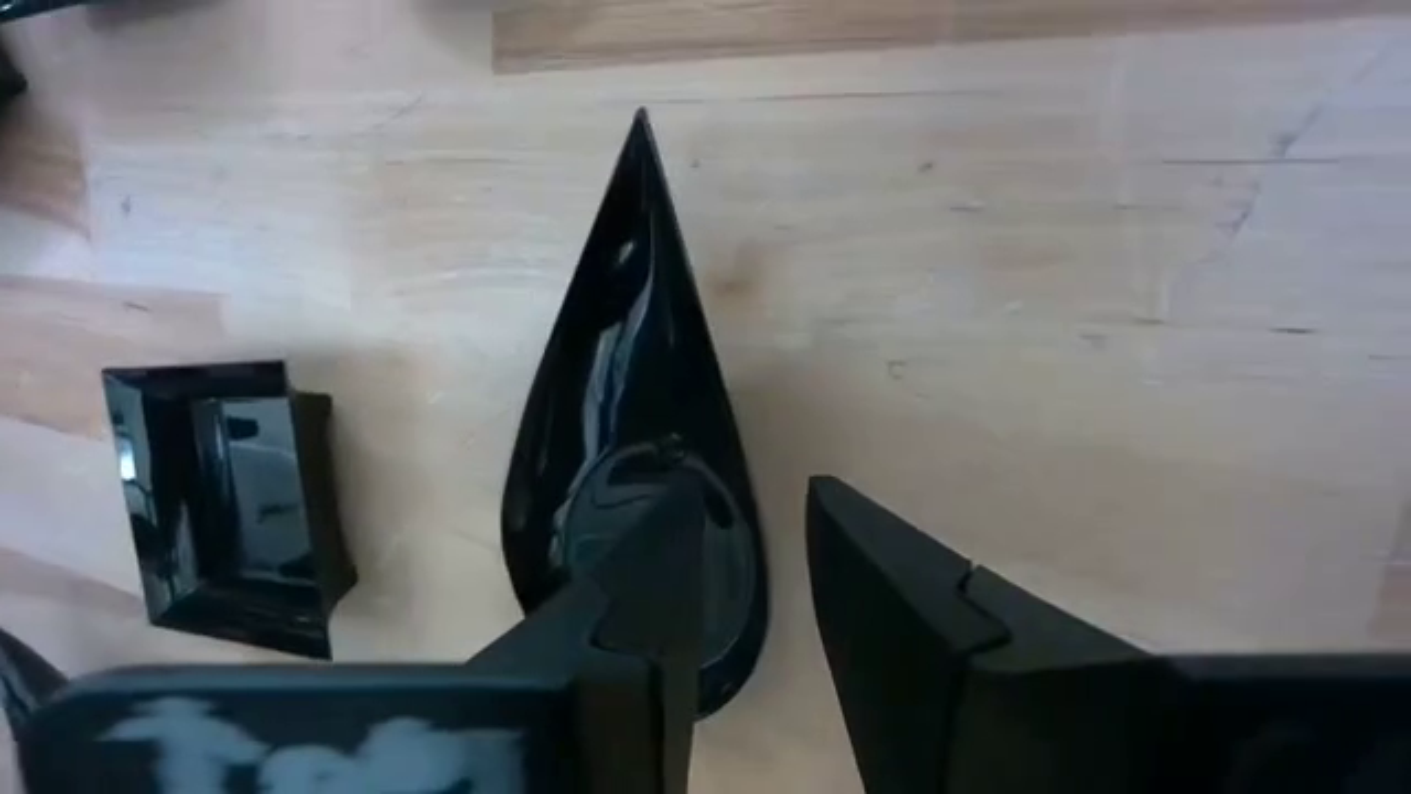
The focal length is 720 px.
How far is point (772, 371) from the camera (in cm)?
11.5
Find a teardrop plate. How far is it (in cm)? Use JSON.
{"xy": [629, 378], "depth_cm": 10.8}
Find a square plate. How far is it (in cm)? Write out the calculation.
Position in the image: (221, 497)
Edge pixels: (212, 364), (253, 645)
Apparent span = sqrt((253 - 212)^2 + (645 - 364)^2) = 284 px
Real span ≈ 6.3 cm
Distance = focal length * real span / apparent span = 720 * 6.3 / 284 = 16.0 cm
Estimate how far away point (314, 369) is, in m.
0.158
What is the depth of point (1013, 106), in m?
0.095
